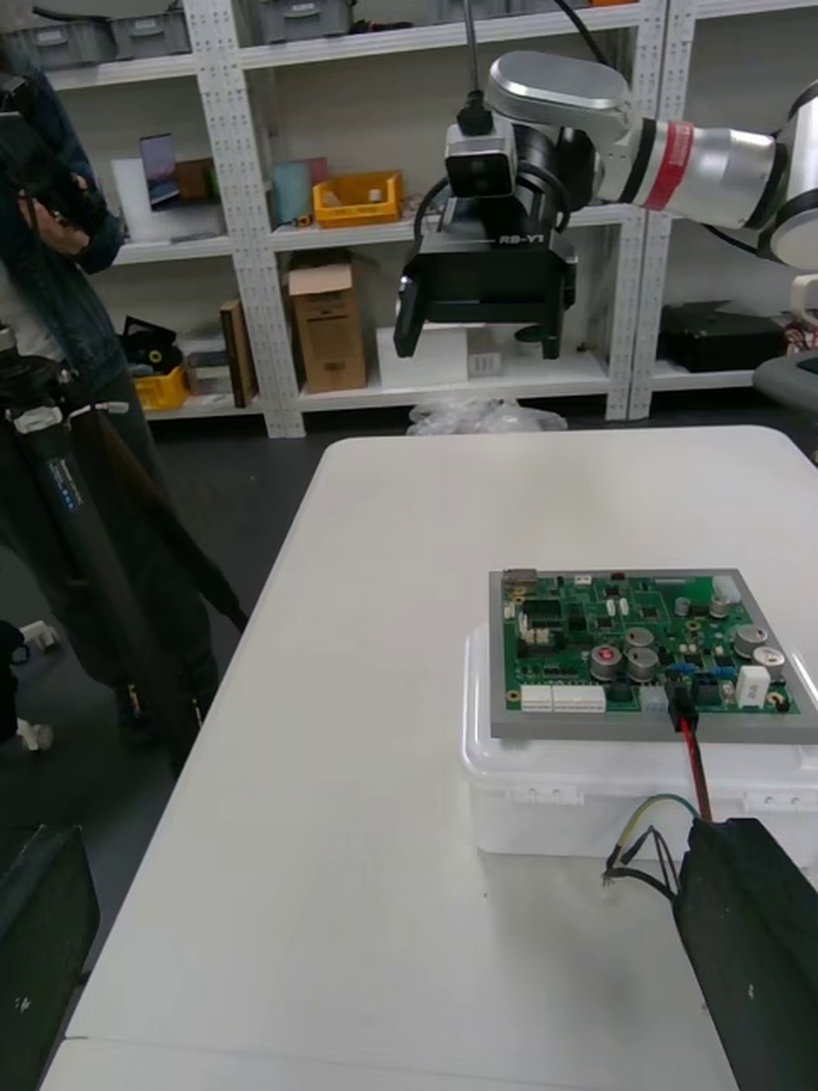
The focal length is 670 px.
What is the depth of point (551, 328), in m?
0.456
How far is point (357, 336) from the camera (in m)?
2.719
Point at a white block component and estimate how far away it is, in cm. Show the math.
Position in the image: (750, 687)
Edges: (753, 665), (753, 706)
Span in pixels = 706 - 665 = 41 px
Actual span ~ 2.6 cm
Distance = focal length * actual span / span in pixels = 670 * 2.6 / 41 = 42.5 cm
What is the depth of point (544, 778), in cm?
42.5
